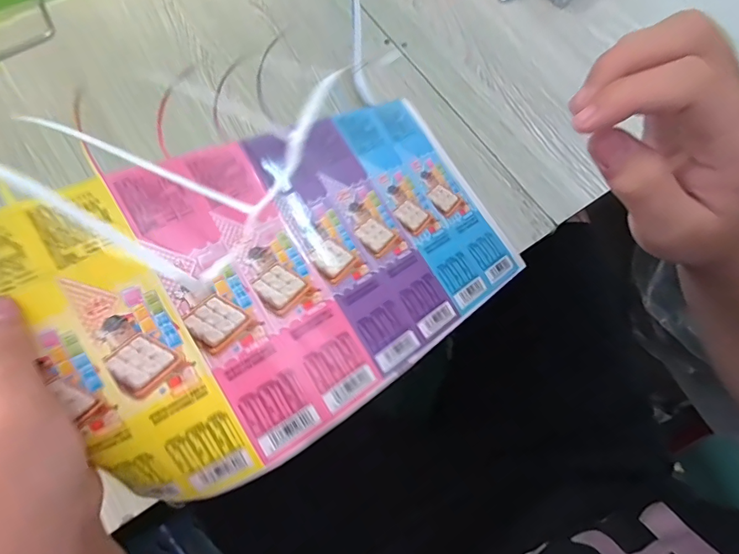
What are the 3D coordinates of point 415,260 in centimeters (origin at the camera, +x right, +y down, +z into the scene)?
(3.2, -1.2, 31.1)

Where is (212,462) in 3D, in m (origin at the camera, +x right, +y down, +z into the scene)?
(-0.083, 0.097, 0.237)

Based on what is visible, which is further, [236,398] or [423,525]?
[423,525]

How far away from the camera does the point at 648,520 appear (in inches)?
12.00

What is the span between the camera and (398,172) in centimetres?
33.6

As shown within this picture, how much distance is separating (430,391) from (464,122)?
0.286m

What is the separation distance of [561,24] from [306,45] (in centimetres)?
26.2

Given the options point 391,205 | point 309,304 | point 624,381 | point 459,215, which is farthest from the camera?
point 624,381

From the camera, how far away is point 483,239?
1.166ft

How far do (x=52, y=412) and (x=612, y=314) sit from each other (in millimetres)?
746

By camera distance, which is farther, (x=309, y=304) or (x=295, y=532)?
(x=295, y=532)

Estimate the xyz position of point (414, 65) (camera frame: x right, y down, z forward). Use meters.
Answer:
(0.045, -0.210, 0.426)

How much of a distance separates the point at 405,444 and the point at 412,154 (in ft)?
1.017

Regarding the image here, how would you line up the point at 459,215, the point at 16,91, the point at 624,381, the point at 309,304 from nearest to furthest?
the point at 309,304 < the point at 459,215 < the point at 16,91 < the point at 624,381

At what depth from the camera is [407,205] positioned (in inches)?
12.93

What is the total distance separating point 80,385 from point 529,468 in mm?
400

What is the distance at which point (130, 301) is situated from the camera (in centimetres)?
22.3

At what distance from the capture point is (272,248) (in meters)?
0.261

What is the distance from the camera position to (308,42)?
434 mm

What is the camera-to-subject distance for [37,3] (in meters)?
0.449

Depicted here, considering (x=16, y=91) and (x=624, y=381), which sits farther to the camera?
(x=624, y=381)

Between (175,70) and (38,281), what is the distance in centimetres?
30.6

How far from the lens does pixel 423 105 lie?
411mm
